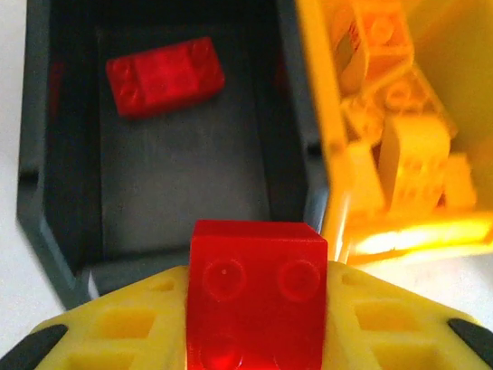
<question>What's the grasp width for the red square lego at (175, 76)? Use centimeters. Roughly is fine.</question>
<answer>approx. 4 cm</answer>
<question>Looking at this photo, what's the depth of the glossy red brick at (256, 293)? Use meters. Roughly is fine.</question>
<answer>approx. 0.07 m</answer>
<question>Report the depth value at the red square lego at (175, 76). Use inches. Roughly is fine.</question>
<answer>approx. 8 in</answer>
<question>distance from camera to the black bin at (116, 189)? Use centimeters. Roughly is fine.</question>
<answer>approx. 21 cm</answer>
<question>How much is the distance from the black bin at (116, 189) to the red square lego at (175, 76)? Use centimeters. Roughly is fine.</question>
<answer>approx. 8 cm</answer>
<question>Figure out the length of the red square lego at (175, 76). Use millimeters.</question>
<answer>approx. 64 mm</answer>
